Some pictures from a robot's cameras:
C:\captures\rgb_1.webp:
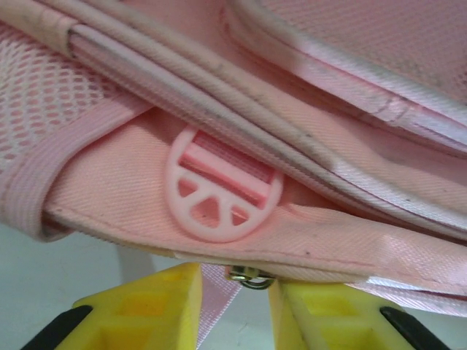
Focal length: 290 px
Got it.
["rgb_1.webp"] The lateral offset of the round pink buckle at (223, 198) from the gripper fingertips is 0.004 metres to the left.
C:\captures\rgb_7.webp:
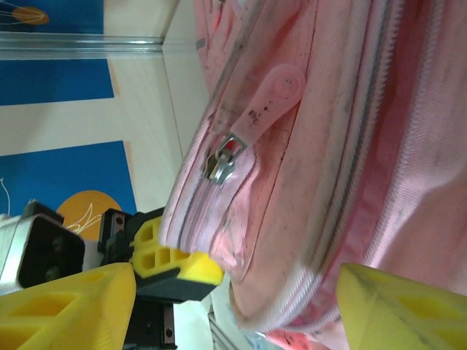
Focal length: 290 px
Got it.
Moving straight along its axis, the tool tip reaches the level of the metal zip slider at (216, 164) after 0.020 metres.
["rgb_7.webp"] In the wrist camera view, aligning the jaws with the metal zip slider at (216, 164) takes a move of 0.007 metres to the left and 0.032 metres up.
